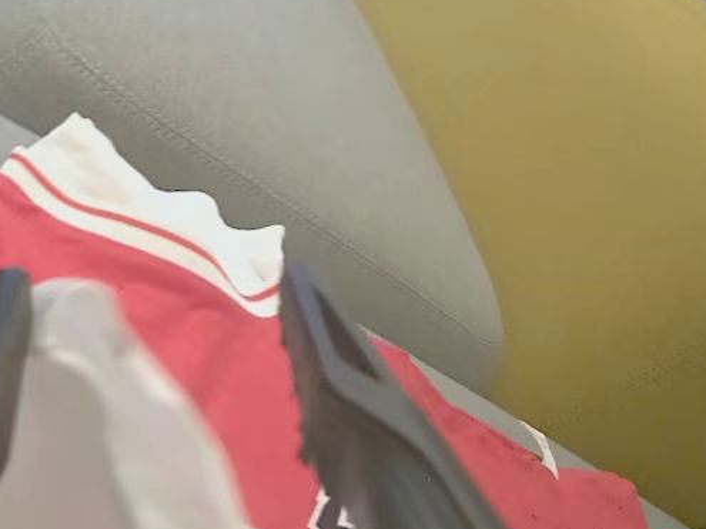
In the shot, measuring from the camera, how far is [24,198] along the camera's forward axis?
0.725 ft

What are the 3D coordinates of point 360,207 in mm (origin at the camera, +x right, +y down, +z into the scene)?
(4, -45, 575)

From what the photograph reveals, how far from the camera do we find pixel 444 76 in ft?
3.454

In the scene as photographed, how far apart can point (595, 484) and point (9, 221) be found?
1.232ft

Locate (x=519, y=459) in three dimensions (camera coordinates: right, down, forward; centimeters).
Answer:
(8.3, 10.2, 40.7)

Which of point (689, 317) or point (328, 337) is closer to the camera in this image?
point (328, 337)

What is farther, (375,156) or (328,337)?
(375,156)

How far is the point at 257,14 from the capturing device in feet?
2.065

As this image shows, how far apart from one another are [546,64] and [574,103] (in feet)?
0.293

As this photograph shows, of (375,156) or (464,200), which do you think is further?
(464,200)

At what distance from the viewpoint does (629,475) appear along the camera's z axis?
0.755 metres

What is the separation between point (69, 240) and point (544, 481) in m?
0.299

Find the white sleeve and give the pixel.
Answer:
(121, 481)

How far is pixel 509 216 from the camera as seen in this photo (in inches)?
33.28

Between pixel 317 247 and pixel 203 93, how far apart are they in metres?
0.143

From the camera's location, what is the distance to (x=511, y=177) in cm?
87.2

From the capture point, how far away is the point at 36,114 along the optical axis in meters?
0.407

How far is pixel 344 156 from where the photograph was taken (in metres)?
0.593
